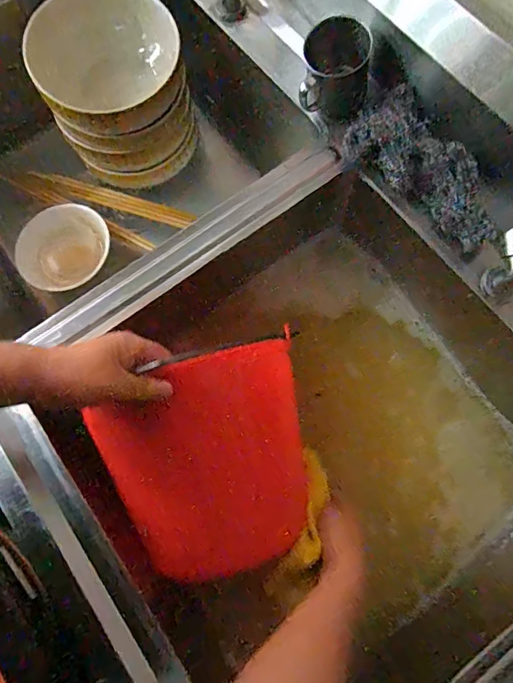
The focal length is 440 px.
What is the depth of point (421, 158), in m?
0.441
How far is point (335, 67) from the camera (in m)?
0.453
